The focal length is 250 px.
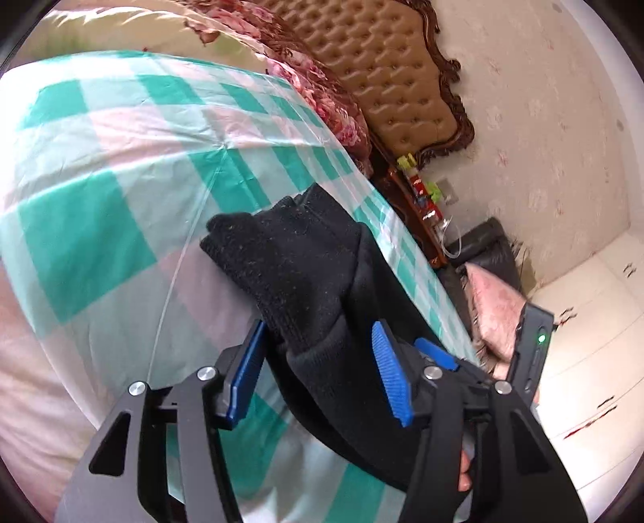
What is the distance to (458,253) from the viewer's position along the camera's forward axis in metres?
1.282

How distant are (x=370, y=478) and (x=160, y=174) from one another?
0.258 metres

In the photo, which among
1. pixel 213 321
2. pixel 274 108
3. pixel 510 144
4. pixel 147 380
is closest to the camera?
pixel 147 380

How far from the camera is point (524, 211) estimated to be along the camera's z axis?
4.094ft

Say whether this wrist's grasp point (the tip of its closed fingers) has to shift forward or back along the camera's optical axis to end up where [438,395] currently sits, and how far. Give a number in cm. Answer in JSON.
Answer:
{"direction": "back", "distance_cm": 6.8}

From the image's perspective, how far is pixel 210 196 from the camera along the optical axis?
14.2 centimetres

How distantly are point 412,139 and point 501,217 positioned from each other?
0.805m

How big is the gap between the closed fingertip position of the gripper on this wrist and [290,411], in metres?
0.057

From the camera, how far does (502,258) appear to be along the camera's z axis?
1.180 m

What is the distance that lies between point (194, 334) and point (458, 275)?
1376mm

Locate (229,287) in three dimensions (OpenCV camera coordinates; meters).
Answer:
(-0.050, 0.012, 0.130)

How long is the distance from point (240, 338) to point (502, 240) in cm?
160.0

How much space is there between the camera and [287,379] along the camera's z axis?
4.99 inches

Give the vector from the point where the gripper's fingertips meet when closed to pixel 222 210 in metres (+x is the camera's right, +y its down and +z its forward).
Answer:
(-0.062, -0.070, 0.017)

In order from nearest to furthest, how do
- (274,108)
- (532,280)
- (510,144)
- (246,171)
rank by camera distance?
(246,171), (274,108), (510,144), (532,280)

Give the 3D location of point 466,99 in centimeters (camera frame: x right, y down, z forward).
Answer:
(86.1, -98.9, 104.8)

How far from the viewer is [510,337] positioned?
0.826 metres

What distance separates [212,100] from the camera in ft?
0.605

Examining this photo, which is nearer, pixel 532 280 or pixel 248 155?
pixel 248 155

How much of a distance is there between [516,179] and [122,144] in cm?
181.7

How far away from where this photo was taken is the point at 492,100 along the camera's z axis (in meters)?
0.986

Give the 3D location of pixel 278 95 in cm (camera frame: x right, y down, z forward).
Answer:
(-7.2, -28.8, 34.6)

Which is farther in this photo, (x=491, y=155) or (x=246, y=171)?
(x=491, y=155)

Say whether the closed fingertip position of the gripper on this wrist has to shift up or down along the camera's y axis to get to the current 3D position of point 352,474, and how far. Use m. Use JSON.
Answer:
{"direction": "down", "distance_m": 0.117}

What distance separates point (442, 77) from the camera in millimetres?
989

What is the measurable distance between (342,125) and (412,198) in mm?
528

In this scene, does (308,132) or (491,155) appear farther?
(491,155)
